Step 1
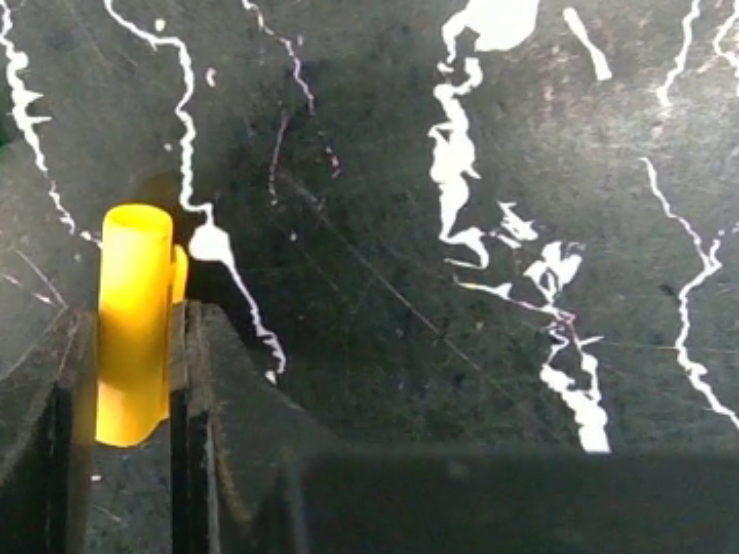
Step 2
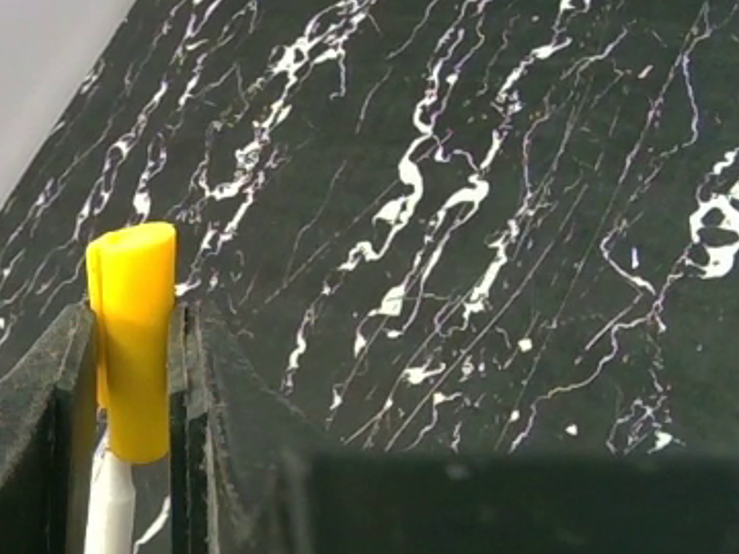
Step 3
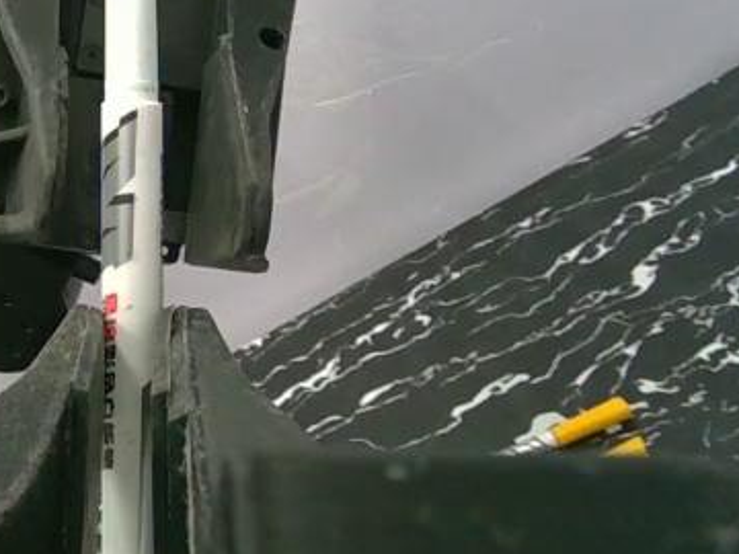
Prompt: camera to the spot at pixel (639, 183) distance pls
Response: The z-distance from the camera to the spot at pixel (639, 183) is 27.6 in.

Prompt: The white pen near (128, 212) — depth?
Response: The camera is separated from the white pen near (128, 212) by 5.4 in.

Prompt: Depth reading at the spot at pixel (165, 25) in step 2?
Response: The camera sees the spot at pixel (165, 25) in step 2 at a depth of 30.0 in.

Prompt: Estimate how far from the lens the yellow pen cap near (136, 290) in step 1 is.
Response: Looking through the camera, the yellow pen cap near (136, 290) in step 1 is about 5.3 in away.

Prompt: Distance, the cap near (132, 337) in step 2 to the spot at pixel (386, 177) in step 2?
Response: The actual distance between the cap near (132, 337) in step 2 and the spot at pixel (386, 177) in step 2 is close to 16.5 in.

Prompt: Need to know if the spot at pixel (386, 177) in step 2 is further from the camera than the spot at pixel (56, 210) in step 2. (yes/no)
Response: No

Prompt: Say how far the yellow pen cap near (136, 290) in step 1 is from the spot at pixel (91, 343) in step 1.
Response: The distance from the yellow pen cap near (136, 290) in step 1 to the spot at pixel (91, 343) in step 1 is 0.5 in.

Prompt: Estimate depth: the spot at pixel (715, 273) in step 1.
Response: The estimated depth of the spot at pixel (715, 273) in step 1 from the camera is 5.6 in.

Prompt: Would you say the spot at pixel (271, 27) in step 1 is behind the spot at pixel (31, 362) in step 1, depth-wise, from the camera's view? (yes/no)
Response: Yes

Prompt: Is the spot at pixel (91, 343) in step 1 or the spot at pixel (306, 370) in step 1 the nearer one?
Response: Checking the spot at pixel (91, 343) in step 1 against the spot at pixel (306, 370) in step 1, the one with less depth is the spot at pixel (91, 343) in step 1.

